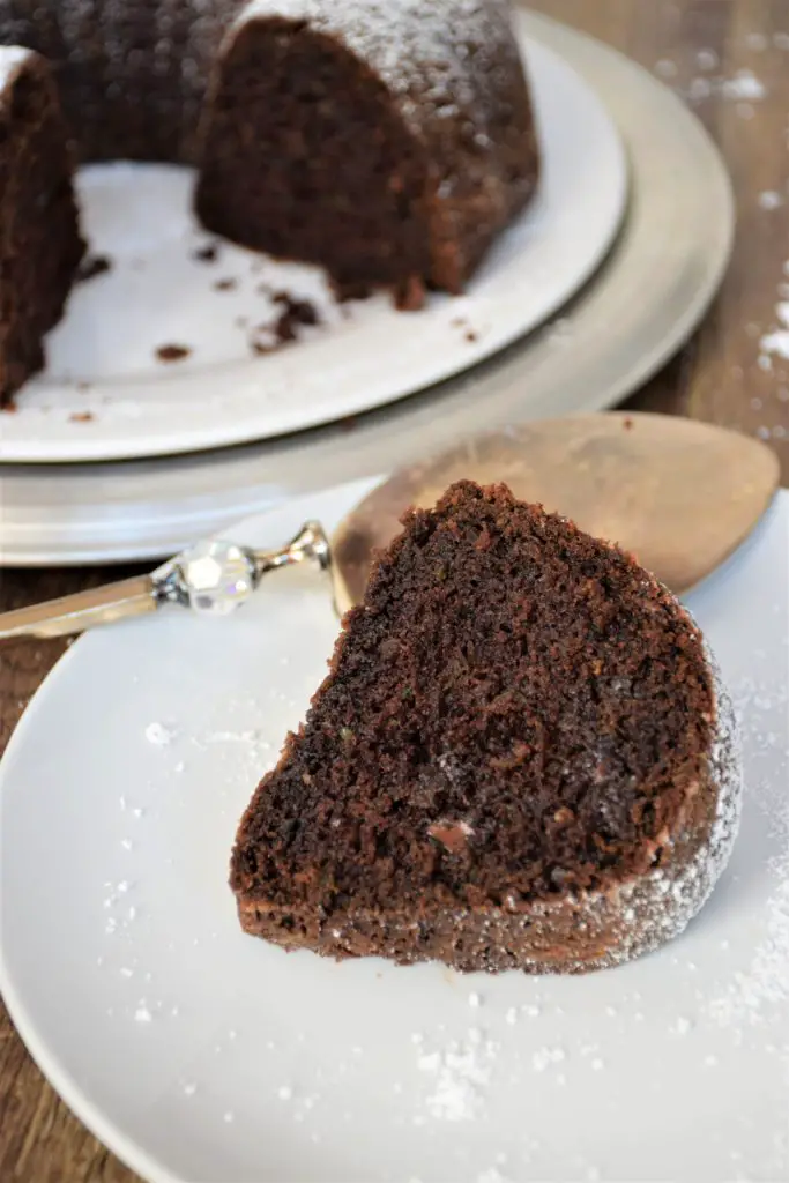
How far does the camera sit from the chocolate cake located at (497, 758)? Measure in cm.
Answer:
33.6 centimeters
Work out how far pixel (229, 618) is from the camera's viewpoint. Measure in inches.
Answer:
15.3 inches
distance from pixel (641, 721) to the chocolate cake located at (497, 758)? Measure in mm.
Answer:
27 millimeters
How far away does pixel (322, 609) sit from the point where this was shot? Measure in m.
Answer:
0.393 meters
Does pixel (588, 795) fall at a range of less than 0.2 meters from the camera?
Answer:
No
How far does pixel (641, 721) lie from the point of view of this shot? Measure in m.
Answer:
0.330 meters
